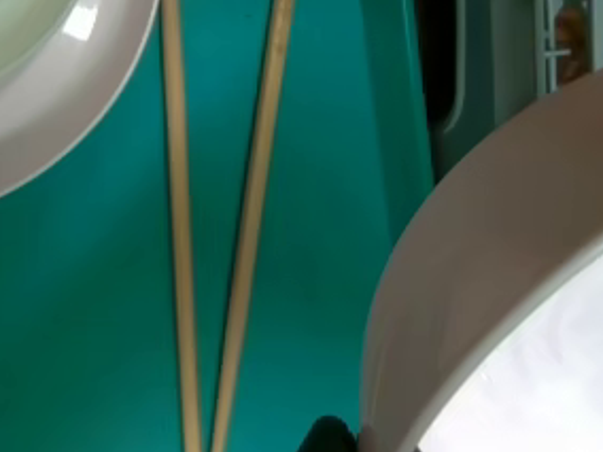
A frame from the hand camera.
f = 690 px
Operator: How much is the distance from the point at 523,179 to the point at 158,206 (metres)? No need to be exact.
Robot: 0.19 meters
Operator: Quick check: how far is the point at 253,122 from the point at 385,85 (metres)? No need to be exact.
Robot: 0.05 meters
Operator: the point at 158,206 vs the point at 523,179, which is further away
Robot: The point at 158,206
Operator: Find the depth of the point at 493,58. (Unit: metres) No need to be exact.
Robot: 0.23 meters
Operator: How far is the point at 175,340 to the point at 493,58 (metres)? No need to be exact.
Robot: 0.16 meters
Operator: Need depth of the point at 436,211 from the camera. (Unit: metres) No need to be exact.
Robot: 0.10 meters
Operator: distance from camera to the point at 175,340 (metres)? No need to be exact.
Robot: 0.27 meters
